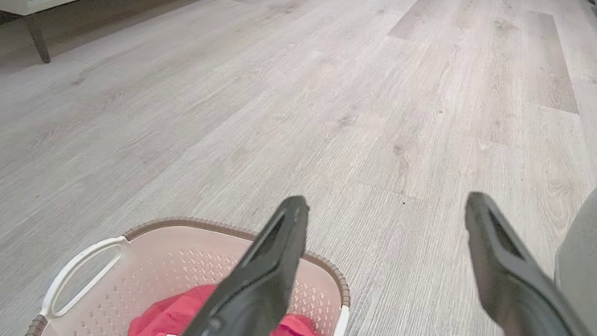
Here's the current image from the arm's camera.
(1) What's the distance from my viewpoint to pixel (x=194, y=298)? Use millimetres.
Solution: 595 millimetres
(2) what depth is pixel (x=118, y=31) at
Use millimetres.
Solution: 1482 millimetres
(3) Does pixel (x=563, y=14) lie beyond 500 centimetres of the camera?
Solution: no
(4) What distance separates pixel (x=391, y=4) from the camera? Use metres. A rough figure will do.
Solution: 1.94 metres
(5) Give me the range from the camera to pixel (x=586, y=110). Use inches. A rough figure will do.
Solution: 45 inches
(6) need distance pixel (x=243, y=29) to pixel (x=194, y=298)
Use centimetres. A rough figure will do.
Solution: 118 centimetres
